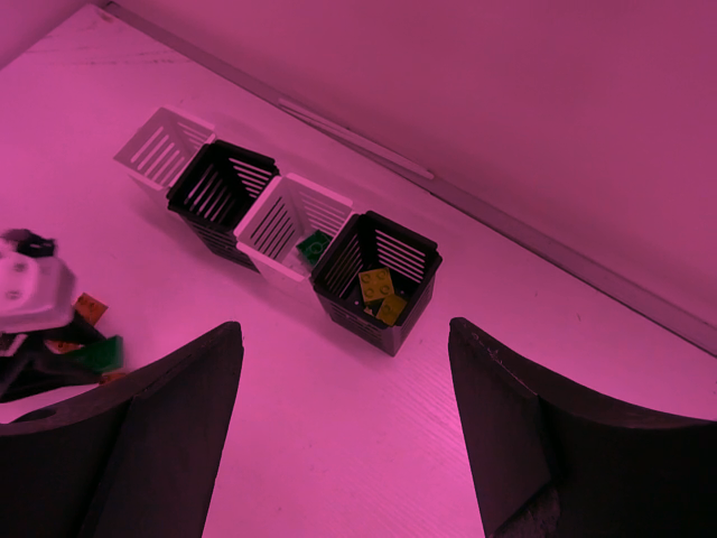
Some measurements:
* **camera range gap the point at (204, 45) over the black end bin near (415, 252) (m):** 0.258
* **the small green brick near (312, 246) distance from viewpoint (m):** 0.465
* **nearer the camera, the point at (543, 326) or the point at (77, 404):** point at (77, 404)
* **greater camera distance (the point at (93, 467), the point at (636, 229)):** point at (636, 229)
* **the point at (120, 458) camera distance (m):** 0.073
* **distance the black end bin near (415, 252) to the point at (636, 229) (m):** 0.205
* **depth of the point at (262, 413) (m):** 0.426
